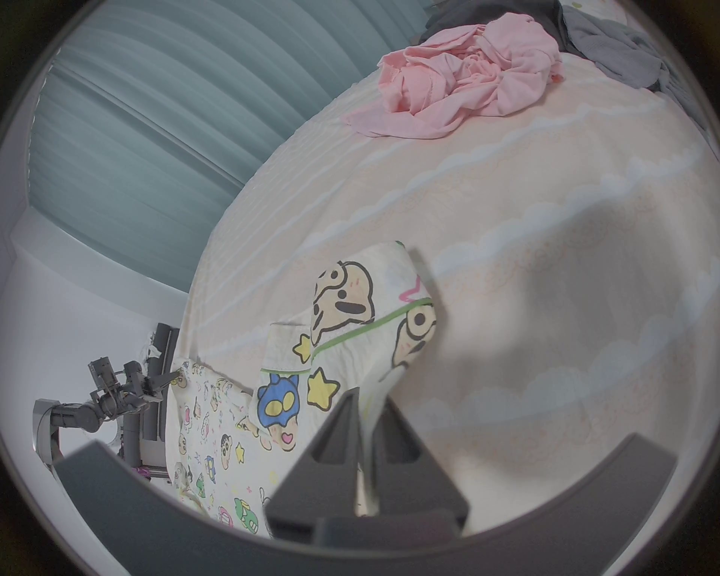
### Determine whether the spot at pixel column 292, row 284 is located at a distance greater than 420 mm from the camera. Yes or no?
no

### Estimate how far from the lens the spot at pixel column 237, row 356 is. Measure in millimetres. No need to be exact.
approx. 213 mm

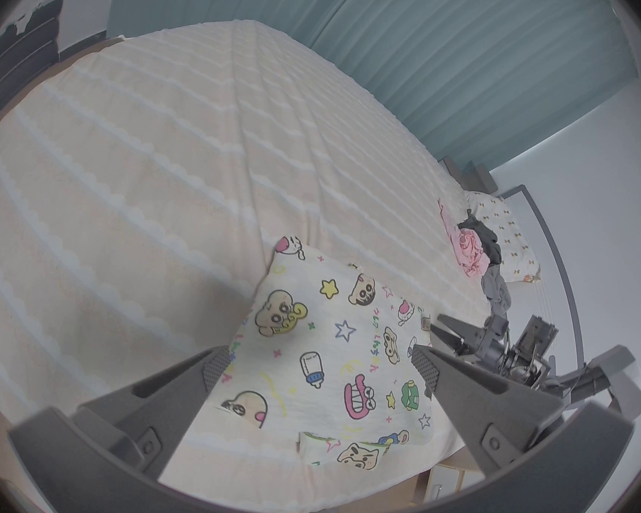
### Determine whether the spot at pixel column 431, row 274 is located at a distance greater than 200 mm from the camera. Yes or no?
yes

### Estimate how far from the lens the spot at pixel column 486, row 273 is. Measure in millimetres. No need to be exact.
approx. 747 mm

